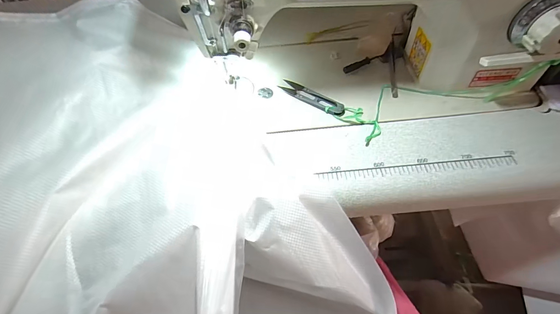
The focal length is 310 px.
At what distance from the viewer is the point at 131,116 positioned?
354mm

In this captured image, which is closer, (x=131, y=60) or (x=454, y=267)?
(x=131, y=60)

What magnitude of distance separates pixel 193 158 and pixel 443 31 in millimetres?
317

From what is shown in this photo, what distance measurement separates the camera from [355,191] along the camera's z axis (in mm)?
336

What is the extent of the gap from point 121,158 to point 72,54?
0.15m

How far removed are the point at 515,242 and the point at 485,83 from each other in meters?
0.23

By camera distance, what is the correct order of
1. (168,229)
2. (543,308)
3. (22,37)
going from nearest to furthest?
(168,229), (22,37), (543,308)

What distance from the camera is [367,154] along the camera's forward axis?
1.178ft

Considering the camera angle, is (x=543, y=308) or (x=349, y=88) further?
(x=543, y=308)

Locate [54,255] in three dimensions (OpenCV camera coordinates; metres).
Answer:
(-0.229, 0.100, 0.314)

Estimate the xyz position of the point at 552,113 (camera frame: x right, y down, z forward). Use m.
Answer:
(0.322, -0.051, 0.365)

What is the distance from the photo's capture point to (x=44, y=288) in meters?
0.30

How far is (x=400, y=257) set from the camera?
2.865 feet

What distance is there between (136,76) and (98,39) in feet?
0.27

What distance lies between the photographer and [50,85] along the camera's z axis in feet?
1.12

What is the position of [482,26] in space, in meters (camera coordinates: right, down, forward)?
(0.214, -0.139, 0.326)

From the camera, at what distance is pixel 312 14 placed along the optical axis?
527 millimetres

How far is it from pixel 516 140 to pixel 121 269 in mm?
446

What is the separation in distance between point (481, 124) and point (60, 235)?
0.48 m

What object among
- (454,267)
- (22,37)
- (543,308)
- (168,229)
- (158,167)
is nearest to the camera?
(168,229)

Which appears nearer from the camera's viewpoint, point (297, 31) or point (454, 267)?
point (297, 31)

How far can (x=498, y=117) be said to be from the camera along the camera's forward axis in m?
0.37

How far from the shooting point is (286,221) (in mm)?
315
